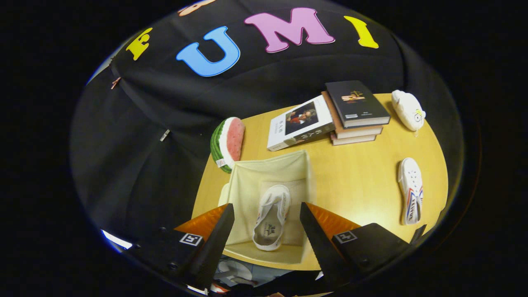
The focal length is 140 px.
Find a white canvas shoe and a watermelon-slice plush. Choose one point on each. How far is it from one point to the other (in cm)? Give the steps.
White canvas shoe: pixel (275, 200), depth ≈ 39.7 cm
Watermelon-slice plush: pixel (228, 134), depth ≈ 54.2 cm
Difference across the image ≈ 32.0 cm
Depth difference = 54.2 − 39.7 = 14.5 cm
Straight-line distance = √(difference across the image² + depth difference²) = √(32.0² + 14.5²) = 35.1 cm
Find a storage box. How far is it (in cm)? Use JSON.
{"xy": [285, 170], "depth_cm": 35.1}
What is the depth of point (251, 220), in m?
0.37
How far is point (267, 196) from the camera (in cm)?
41.4
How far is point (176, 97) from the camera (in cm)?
62.9
